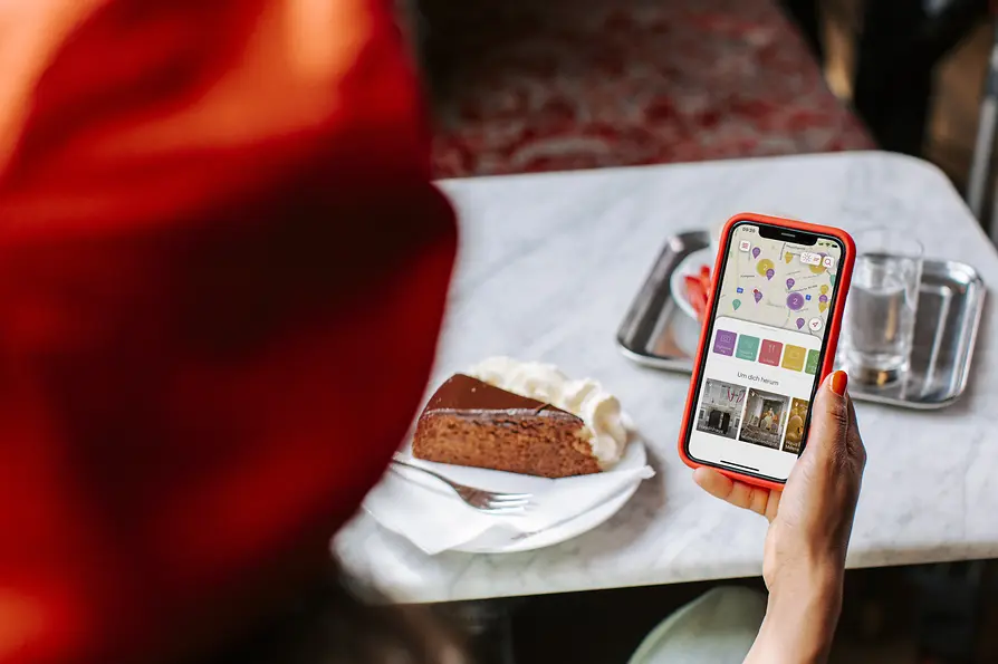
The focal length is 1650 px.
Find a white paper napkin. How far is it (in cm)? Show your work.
Location: (467, 523)
Edge pixels: (371, 512), (654, 472)
Size in the image = √((654 - 371)² + (512 - 472)²) = 286 px
True size ≈ 17.2 cm
Depth = focal length × true size / size in the image = 1650 × 17.2 / 286 = 99.2 cm
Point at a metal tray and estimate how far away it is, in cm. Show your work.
Location: (929, 352)
Edge pixels: (627, 311), (976, 338)
Size in the image = √((976 - 627)² + (338 - 311)²) = 350 px
True size ≈ 24.1 cm
Depth = focal length × true size / size in the image = 1650 × 24.1 / 350 = 113.6 cm
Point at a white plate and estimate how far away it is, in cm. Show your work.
Location: (530, 486)
Edge pixels: (367, 512), (635, 490)
Size in the image = √((635 - 367)² + (512 - 490)²) = 269 px
True size ≈ 15.9 cm
Depth = focal length × true size / size in the image = 1650 × 15.9 / 269 = 97.5 cm
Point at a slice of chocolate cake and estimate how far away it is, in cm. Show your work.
Location: (501, 432)
Edge pixels: (421, 414), (595, 456)
Size in the image = √((595 - 421)² + (456 - 414)²) = 179 px
True size ≈ 11.1 cm
Depth = focal length × true size / size in the image = 1650 × 11.1 / 179 = 102.3 cm
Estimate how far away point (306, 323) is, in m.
0.51
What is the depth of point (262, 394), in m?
0.51
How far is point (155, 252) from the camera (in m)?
0.49
